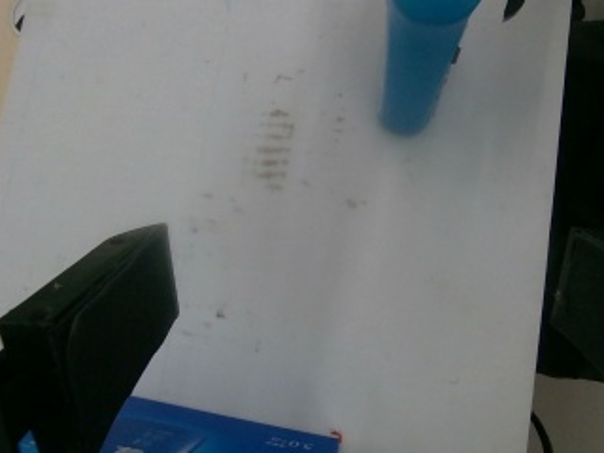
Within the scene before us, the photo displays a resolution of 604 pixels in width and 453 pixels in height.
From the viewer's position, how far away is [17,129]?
397 millimetres

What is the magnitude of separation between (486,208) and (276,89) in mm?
208

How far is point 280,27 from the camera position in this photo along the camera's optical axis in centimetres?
37.4

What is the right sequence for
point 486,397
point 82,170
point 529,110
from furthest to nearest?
point 82,170
point 529,110
point 486,397

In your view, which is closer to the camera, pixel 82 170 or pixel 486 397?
pixel 486 397

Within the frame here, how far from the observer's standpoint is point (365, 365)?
32.7 cm

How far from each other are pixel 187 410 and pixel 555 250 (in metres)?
0.395

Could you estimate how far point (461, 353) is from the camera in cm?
31.8

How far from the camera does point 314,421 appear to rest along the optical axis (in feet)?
1.071

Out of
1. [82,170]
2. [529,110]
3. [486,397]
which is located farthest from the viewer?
[82,170]

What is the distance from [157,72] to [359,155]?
203 millimetres

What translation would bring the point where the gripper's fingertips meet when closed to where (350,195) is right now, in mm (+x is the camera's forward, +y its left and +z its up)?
(233, -26, 34)

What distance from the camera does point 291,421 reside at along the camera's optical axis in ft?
1.079

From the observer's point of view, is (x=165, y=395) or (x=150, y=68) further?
(x=150, y=68)

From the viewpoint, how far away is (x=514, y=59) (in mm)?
342

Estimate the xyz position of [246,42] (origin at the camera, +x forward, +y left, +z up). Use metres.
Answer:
(0.377, 0.050, 0.168)

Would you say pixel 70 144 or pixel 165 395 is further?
pixel 70 144

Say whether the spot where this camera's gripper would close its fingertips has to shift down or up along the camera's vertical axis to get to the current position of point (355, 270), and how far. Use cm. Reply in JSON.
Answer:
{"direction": "down", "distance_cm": 2.9}

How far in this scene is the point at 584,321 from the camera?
0.079m

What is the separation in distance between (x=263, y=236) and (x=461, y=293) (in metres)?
0.170

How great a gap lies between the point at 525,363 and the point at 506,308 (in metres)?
0.044

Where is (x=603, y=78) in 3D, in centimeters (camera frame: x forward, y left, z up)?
(40.8, -31.4, 15.5)

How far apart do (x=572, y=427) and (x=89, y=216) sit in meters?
1.056

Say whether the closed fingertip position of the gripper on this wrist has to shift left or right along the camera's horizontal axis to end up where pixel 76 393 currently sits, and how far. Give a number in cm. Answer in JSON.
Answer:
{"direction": "left", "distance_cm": 4.9}

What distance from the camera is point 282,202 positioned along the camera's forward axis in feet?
1.160

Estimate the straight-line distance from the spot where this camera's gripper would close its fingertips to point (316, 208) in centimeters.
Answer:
23.7

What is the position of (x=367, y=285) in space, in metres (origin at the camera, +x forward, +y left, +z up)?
(0.335, -0.054, -0.049)
